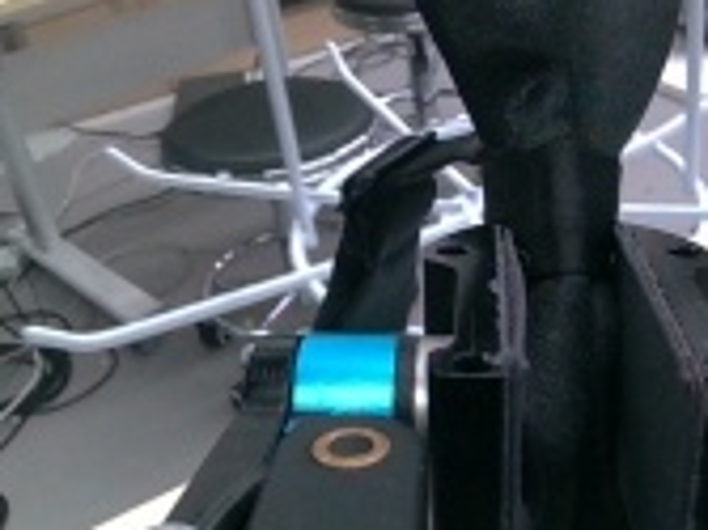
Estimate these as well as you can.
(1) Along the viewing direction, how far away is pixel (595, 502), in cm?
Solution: 8cm, roughly.
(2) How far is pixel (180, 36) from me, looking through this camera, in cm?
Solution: Depth: 187cm.
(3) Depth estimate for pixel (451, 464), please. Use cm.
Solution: I'd estimate 8cm.
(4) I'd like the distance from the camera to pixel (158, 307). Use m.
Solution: Looks like 1.62m.
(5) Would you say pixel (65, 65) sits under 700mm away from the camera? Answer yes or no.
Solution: No.
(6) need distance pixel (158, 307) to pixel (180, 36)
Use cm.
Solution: It's about 58cm.
